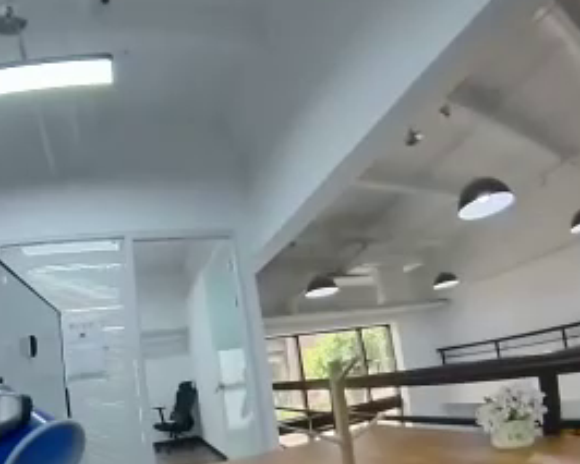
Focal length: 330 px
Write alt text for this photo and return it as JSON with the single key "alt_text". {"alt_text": "Tilted view of a bright indoor space with dark dome pendant lamps, a glass-fronted room and white flowers on a wooden surface"}
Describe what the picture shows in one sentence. A tilted view of a bright, white-walled office-like interior shows dome-shaped hanging lamps, a glass-walled room with a black chair, dark railings, a window with greenery outside, and white flowers on a wooden surface.
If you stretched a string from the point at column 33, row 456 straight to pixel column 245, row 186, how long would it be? 3.17 m
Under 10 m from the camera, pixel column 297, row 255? Yes
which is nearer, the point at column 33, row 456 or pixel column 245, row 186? The point at column 33, row 456
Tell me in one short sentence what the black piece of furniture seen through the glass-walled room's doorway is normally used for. It is an office chair, used for sitting on, usually at a desk.
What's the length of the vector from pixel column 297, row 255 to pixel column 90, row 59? 4.90 m
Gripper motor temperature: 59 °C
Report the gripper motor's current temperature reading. 59 °C
